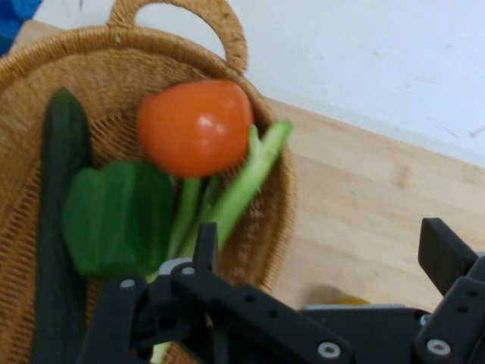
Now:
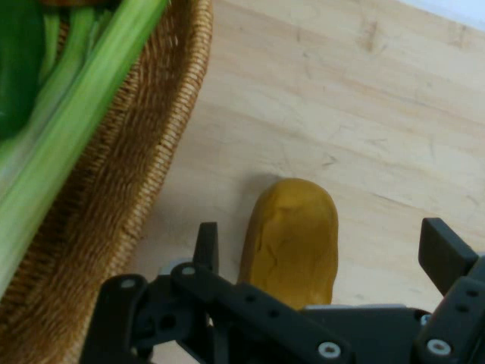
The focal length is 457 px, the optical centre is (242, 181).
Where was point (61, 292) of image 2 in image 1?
out of view
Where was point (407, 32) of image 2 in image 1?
[430, 173]
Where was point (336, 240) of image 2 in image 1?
hidden
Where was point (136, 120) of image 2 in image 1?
[231, 249]
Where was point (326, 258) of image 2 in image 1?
out of view
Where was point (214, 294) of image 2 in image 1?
on the gripper
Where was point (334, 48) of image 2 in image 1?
[374, 187]
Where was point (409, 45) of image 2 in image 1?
[432, 183]
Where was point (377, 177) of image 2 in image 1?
[410, 289]
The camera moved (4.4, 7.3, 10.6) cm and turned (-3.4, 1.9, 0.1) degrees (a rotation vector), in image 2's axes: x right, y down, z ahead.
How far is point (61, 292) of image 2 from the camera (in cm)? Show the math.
Same point in image 1: out of view, so can't triangulate
Depth: about 27.3 cm
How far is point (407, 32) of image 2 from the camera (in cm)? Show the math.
Same point in image 1: (430, 173)
Lens distortion: small
Without the rotation = (430, 173) rotated by (3.4, -1.9, -0.1) degrees = (413, 146)
Shift in y = 146 - 32 = 114 px
Pixels from centre = 146 - 181 = -35 px
Depth = (focal length * move down - pixels from centre * move ahead) / shift = (457 * 7.3 - (-35) * 10.6) / 114 = (3336.1 - (-371)) / 114 = 3707.1 / 114 = 32.5 cm
